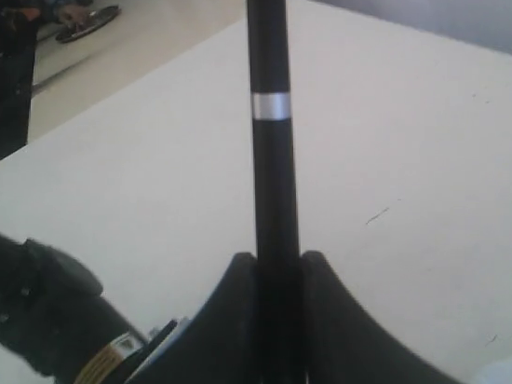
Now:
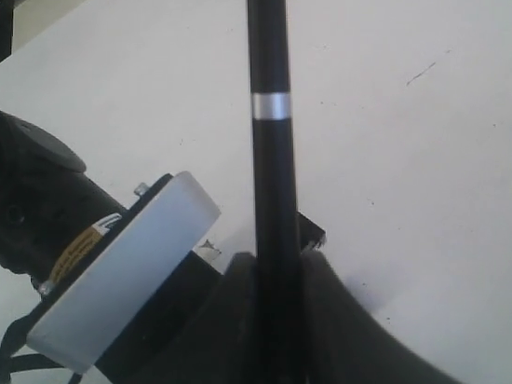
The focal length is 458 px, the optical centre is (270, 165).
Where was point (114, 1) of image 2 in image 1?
[127, 107]
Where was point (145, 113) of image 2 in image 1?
[148, 221]
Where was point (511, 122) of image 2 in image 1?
[439, 268]
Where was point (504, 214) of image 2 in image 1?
[428, 348]
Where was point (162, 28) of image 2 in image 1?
[168, 141]
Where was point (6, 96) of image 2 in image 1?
[19, 187]
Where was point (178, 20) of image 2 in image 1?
[182, 135]
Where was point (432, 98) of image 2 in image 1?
[383, 239]
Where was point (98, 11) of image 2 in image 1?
[111, 115]
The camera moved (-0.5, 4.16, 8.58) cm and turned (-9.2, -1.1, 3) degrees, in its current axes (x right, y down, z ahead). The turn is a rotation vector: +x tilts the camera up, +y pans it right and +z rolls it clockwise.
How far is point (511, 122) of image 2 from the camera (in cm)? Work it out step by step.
Same point in image 1: (439, 268)
Lens distortion: small
Without the rotation = (439, 268) rotated by (9.2, 1.1, -3) degrees = (449, 184)
Parallax in x = 449 - 511 = -62 px
Pixels from centre = 449 - 270 = 179 px
Depth = (focal length × move right - pixels from centre × move ahead) / parallax = (458 × (-0.5) - 179 × 8.58) / (-62) = (-229 - 1535.82) / (-62) = -1764.82 / (-62) = 28.5 cm
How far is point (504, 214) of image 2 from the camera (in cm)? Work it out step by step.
Same point in image 1: (428, 348)
Lens distortion: small
Without the rotation = (428, 348) rotated by (9.2, 1.1, -3) degrees = (437, 260)
Parallax in x = 437 - 504 = -67 px
Pixels from centre = 437 - 270 = 167 px
Depth = (focal length × move right - pixels from centre × move ahead) / parallax = (458 × (-0.5) - 167 × 8.58) / (-67) = (-229 - 1432.86) / (-67) = -1661.86 / (-67) = 24.8 cm
